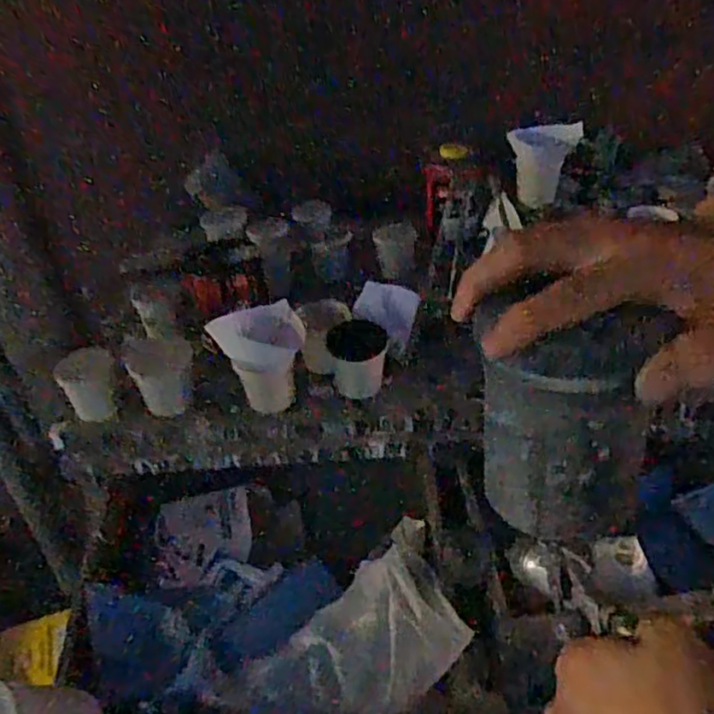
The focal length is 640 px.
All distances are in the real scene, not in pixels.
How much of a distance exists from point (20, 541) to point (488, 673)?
1.785 feet

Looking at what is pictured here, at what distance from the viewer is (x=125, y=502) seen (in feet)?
2.616

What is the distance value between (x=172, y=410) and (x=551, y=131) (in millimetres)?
728

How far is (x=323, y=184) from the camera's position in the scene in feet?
3.186

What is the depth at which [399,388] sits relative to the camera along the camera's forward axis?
2.667 ft

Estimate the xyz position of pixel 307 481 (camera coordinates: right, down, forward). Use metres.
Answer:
(-0.063, 0.158, 0.819)

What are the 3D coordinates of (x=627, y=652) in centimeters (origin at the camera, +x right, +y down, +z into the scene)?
(13.8, 15.1, 33.0)

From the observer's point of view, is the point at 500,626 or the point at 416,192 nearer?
the point at 500,626

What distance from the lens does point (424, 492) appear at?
801 mm

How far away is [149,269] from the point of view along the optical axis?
809mm

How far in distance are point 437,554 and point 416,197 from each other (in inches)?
21.56

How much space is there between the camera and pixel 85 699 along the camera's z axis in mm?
645

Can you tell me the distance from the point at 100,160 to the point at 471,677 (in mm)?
747

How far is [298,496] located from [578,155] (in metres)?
0.714

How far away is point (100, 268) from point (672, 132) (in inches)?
34.76

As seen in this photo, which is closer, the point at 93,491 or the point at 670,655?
the point at 670,655

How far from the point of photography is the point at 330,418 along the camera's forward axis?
2.665 ft

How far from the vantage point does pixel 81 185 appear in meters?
0.799

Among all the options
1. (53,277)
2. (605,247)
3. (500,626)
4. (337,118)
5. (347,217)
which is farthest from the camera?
(347,217)

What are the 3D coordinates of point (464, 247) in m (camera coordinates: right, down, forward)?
(0.179, -0.184, 1.078)

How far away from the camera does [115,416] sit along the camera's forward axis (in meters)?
0.799

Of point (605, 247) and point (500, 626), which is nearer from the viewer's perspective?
point (605, 247)

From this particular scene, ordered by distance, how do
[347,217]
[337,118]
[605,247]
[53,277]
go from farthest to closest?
[347,217] > [337,118] > [53,277] > [605,247]
